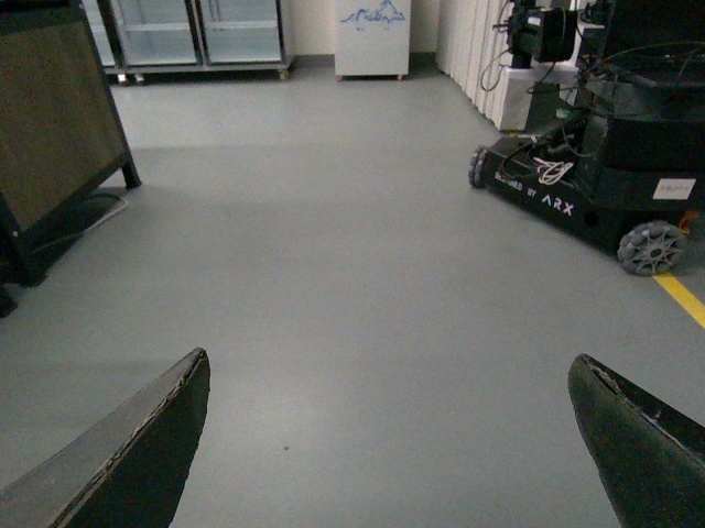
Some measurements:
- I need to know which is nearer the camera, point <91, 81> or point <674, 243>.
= point <674, 243>
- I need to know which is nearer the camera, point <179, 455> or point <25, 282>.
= point <179, 455>
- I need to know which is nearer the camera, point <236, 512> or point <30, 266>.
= point <236, 512>
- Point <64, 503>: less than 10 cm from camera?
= Yes.
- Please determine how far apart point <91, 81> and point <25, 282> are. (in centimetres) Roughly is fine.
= 68
